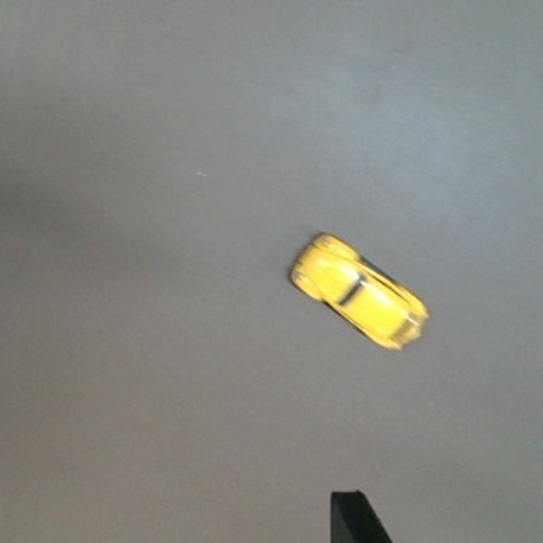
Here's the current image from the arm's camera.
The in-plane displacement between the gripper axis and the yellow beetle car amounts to 14.3cm right and 0.2cm up.
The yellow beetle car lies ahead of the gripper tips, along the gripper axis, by 31.4cm.
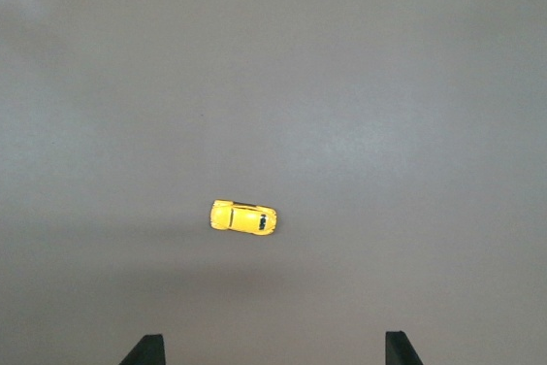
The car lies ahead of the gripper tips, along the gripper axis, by 42.3cm.
